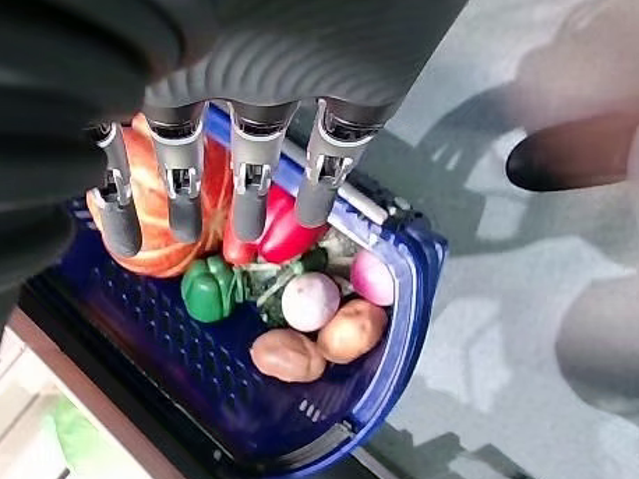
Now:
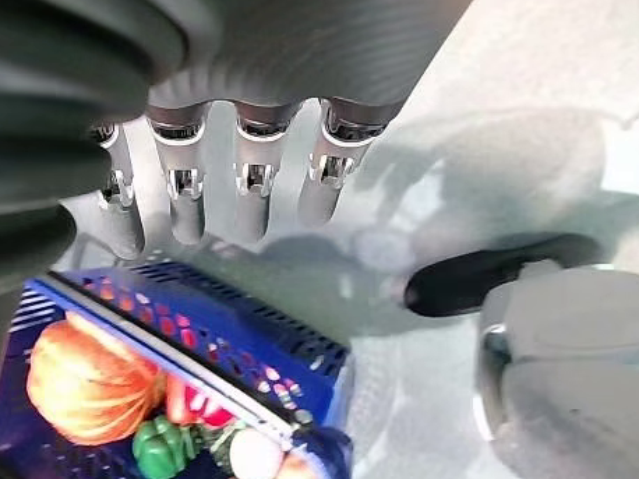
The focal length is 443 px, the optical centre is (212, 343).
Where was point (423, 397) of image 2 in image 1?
[495, 282]
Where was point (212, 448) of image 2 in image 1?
[260, 301]
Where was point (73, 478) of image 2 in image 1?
[120, 303]
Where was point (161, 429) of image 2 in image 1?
[212, 269]
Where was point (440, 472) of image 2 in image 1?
[490, 366]
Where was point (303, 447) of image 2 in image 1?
[390, 234]
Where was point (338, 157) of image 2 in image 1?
on the gripper
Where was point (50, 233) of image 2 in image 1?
on the gripper
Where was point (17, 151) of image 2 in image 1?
on the gripper
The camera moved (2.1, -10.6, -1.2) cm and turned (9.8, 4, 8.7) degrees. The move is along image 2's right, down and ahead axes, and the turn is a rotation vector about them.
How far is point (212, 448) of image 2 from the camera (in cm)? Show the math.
Same point in image 1: (260, 301)
Lens distortion: small
Without the rotation = (260, 301) rotated by (-9.8, -4, -8.7) degrees = (228, 372)
Parallax in y = 372 - 448 = -76 px
Pixels from centre = 372 - 343 = 29 px
Depth = (focal length * move down - pixels from centre * move ahead) / parallax = (443 * (-10.6) - 29 * (-1.2)) / (-76) = (-4695.8 - (-34.8)) / (-76) = -4661 / (-76) = 61.3 cm
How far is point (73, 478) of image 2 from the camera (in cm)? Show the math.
Same point in image 1: (120, 303)
Lens distortion: small
Without the rotation = (120, 303) rotated by (-9.8, -4, -8.7) degrees = (88, 396)
Parallax in y = 396 - 478 = -82 px
Pixels from centre = 396 - 343 = 53 px
Depth = (focal length * move down - pixels from centre * move ahead) / parallax = (443 * (-10.6) - 53 * (-1.2)) / (-82) = (-4695.8 - (-63.6)) / (-82) = -4632.2 / (-82) = 56.5 cm
